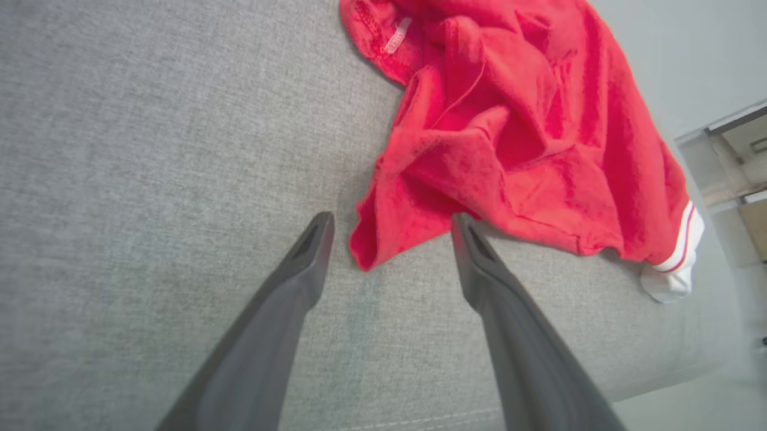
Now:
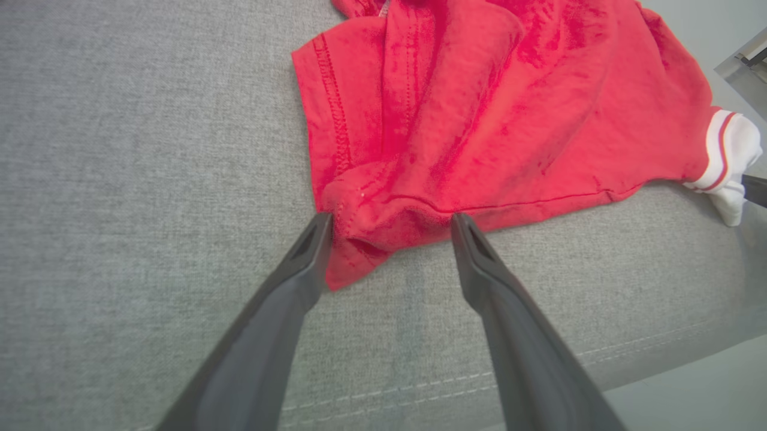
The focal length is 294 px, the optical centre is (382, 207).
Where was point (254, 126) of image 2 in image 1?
[228, 154]
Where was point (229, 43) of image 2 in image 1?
[218, 47]
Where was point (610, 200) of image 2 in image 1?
moved
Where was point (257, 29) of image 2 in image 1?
[253, 34]
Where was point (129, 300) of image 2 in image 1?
[63, 332]
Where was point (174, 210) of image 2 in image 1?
[124, 240]
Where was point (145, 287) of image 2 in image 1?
[82, 320]
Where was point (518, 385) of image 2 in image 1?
on the gripper
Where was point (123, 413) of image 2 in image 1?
out of view
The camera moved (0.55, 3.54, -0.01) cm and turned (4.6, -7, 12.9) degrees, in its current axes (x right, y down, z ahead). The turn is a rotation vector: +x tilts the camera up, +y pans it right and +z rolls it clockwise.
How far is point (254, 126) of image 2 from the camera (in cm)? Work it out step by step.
Match in image 1: (228, 154)
Lens distortion: small
Corrected for the turn = (228, 154) rotated by (-4.6, 7, -12.9) degrees = (267, 210)
Shift in y = 210 - 126 = 84 px
Pixels from centre = 210 - 207 = 3 px
Depth = (focal length × move down - pixels from centre × move ahead) / shift = (294 × 3.54 - 3 × (-0.01)) / 84 = (1040.76 - (-0.03)) / 84 = 1040.79 / 84 = 12.4 cm
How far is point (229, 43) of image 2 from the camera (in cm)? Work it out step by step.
Match in image 1: (218, 47)
Lens distortion: small
Corrected for the turn = (218, 47) rotated by (-4.6, 7, -12.9) degrees = (241, 117)
Shift in y = 117 - 43 = 74 px
Pixels from centre = 117 - 207 = -90 px
Depth = (focal length × move down - pixels from centre × move ahead) / shift = (294 × 3.54 - (-90) × (-0.01)) / 74 = (1040.76 - 0.9) / 74 = 1039.86 / 74 = 14.1 cm
